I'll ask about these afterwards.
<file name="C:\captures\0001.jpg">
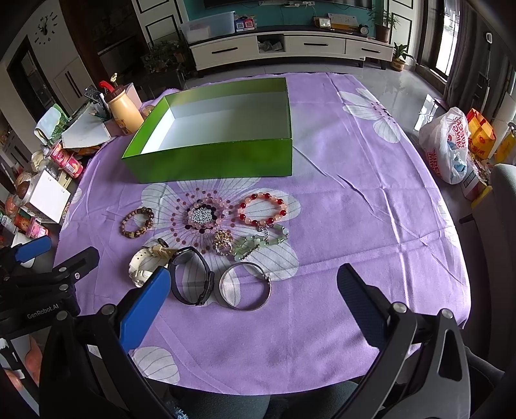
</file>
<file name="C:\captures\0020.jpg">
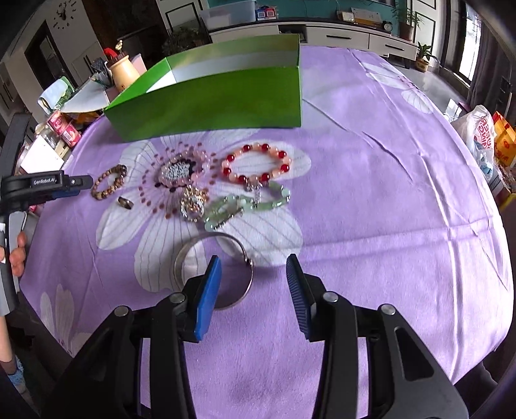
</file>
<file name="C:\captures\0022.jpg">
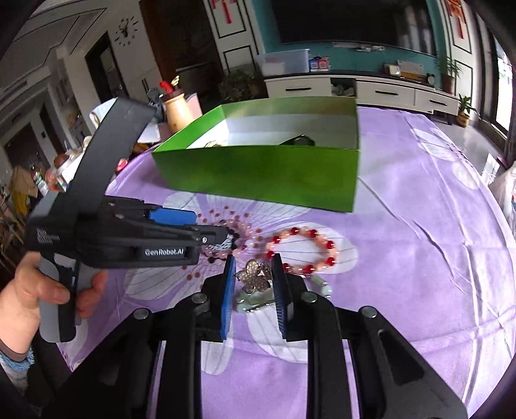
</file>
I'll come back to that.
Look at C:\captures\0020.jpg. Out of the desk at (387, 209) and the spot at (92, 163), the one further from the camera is the spot at (92, 163).
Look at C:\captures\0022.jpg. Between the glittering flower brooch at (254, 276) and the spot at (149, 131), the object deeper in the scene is the spot at (149, 131).
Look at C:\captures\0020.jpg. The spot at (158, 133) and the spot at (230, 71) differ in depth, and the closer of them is the spot at (230, 71).
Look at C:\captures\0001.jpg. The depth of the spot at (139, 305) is 70 mm.
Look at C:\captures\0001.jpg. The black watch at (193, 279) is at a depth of 232 mm.
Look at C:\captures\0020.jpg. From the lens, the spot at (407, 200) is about 139 mm away.
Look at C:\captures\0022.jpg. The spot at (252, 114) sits 367 mm from the camera.
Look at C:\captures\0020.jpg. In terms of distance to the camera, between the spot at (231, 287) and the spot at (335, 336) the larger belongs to the spot at (231, 287).
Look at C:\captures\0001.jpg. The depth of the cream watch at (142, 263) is 250 mm.
